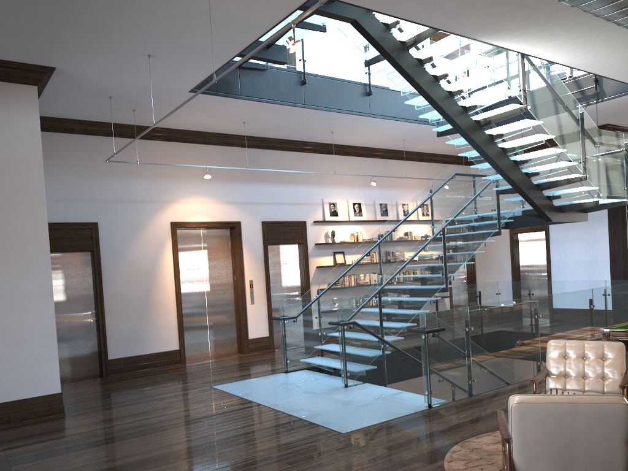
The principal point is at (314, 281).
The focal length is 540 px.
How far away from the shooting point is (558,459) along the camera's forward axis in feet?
10.9

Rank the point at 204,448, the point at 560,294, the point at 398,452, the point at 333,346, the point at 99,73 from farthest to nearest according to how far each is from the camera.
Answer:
the point at 333,346
the point at 560,294
the point at 99,73
the point at 204,448
the point at 398,452

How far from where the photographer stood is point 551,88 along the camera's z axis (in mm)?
7883

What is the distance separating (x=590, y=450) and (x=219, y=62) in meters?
6.06

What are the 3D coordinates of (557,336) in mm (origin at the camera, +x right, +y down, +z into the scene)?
(3477, 778, 7778)

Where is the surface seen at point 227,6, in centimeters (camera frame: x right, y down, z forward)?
(-88, -279, 551)

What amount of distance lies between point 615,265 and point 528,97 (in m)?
6.27

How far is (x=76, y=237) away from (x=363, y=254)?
496 centimetres

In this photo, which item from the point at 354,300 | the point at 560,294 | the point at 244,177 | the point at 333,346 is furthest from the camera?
the point at 244,177

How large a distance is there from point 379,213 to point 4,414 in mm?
9037

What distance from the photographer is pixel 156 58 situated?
6.73 m

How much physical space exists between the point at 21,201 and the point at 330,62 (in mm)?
5576

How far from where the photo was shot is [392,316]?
8179 millimetres

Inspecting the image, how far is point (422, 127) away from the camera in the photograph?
36.7ft

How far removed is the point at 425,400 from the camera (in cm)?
632

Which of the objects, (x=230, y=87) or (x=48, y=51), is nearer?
(x=48, y=51)

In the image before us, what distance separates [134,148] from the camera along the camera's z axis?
32.2 ft

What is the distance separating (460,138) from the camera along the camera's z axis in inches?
335

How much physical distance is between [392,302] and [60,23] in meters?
5.47

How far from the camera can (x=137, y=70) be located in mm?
7091

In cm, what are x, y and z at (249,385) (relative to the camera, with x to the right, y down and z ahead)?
(-95, 154, 810)

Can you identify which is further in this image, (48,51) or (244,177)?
(244,177)

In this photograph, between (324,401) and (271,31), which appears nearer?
(324,401)
